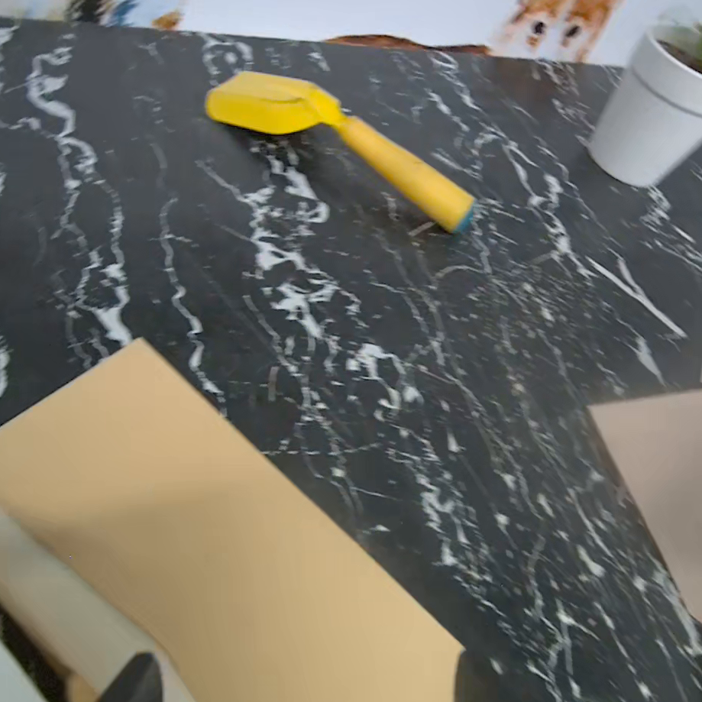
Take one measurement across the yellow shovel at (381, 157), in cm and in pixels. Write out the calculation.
Physical span ~ 18.9 cm
Edges: (224, 83), (474, 201)
Span in the image = sqrt((474 - 224)**2 + (201 - 83)**2) = 276 px
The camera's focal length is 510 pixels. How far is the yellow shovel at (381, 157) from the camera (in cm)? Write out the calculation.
Distance = focal length * physical span / span in the image = 510 * 18.9 / 276 = 34.9 cm
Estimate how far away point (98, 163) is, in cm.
31.2
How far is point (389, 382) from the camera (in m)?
0.273
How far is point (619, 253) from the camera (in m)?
0.382
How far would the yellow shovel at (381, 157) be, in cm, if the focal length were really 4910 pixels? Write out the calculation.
Distance = focal length * physical span / span in the image = 4910 * 18.9 / 276 = 336.2 cm
